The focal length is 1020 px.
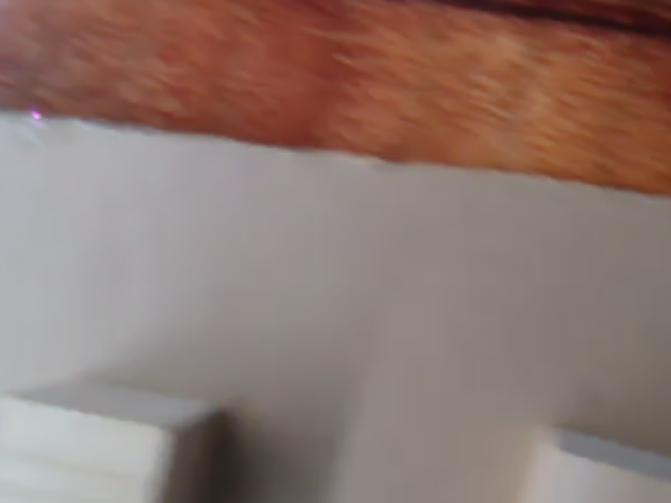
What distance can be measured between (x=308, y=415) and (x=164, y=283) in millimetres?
79

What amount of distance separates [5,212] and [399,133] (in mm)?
164

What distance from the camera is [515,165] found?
1.325 feet

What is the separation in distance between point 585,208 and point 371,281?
0.089 meters

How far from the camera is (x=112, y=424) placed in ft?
1.177

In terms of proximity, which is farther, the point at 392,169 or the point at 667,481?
the point at 392,169

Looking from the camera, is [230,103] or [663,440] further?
[230,103]

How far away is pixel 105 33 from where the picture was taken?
1.428ft

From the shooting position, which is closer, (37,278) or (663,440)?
(663,440)

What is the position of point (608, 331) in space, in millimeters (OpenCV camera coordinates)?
(106, 31, 391)

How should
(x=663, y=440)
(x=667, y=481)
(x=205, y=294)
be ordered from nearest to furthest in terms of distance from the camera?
(x=667, y=481)
(x=663, y=440)
(x=205, y=294)

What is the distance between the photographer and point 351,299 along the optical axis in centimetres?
40.9

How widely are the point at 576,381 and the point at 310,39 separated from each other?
0.173 meters

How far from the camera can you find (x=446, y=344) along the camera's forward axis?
401 millimetres

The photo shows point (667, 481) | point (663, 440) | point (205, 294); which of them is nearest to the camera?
point (667, 481)

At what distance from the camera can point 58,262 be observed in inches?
16.94

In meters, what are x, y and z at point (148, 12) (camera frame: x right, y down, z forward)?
(-0.075, -0.097, 0.432)

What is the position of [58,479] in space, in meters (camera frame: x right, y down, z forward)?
(-0.094, 0.078, 0.360)

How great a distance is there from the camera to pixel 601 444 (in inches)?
14.67

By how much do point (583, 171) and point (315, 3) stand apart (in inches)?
5.02

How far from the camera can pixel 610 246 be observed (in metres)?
0.393

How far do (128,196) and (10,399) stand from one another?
0.100m

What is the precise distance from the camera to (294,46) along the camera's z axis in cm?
42.1
